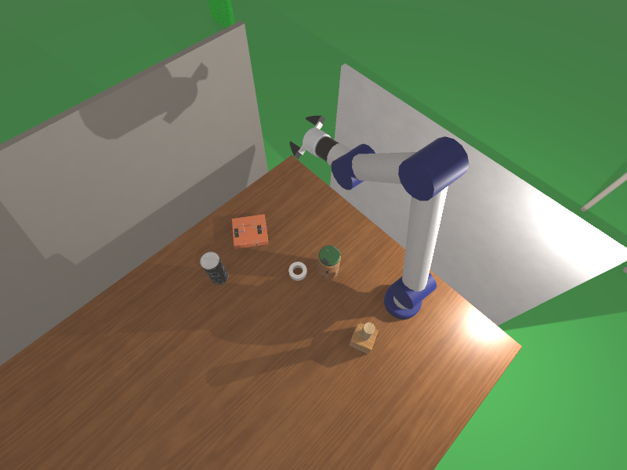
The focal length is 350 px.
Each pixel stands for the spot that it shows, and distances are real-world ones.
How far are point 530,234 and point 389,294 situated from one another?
0.468 meters

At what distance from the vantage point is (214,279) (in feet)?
3.401

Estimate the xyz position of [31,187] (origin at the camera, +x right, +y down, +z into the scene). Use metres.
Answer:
(-0.728, -0.122, 0.904)

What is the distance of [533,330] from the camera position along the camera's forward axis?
1654 mm

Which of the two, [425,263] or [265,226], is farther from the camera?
[265,226]

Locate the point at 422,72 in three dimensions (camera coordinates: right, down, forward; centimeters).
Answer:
(77.8, -116.5, 250.8)

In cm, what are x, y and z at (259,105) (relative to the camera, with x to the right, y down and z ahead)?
(-35.7, -86.3, 233.0)

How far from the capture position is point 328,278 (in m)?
1.075

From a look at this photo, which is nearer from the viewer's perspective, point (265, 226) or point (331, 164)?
point (331, 164)

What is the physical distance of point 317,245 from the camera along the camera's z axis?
1.151m

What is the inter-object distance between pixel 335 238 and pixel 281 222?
19.2 cm

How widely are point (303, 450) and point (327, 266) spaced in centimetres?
47.1

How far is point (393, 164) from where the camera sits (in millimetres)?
680

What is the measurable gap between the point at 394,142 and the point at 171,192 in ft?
2.717

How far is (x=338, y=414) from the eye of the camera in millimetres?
919

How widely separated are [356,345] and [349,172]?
478mm

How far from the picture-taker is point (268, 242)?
115.2 cm

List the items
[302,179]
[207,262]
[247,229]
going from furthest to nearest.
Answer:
[302,179] → [247,229] → [207,262]

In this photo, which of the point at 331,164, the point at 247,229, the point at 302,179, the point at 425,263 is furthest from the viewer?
the point at 302,179

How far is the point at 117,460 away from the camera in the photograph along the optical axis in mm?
865

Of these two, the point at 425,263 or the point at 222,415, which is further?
the point at 222,415

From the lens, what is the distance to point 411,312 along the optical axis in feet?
3.326

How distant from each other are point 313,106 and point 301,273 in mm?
1589
